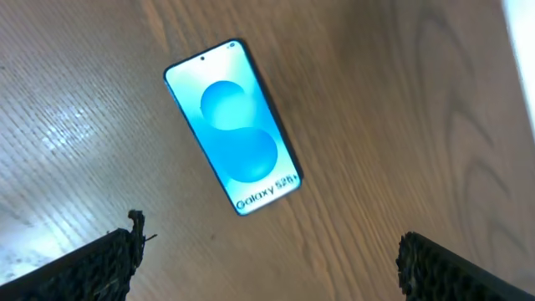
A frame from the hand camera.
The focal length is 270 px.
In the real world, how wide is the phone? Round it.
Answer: Approximately 8 centimeters
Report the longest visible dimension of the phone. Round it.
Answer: Approximately 16 centimeters
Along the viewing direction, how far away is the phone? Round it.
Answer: Approximately 24 centimeters
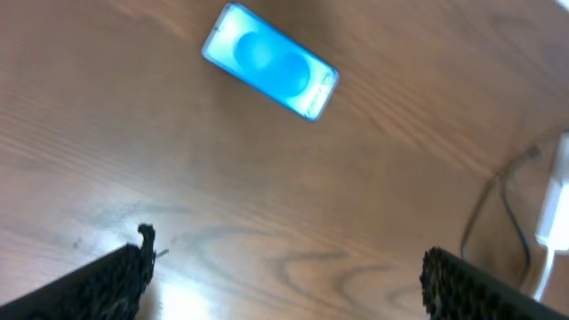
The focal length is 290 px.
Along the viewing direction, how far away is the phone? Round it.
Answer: Approximately 34 centimeters
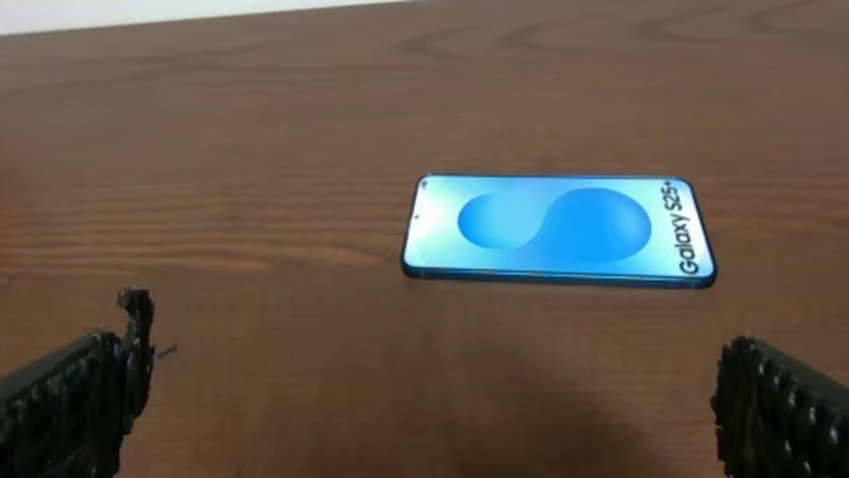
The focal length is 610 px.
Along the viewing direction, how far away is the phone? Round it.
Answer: Approximately 33 centimeters
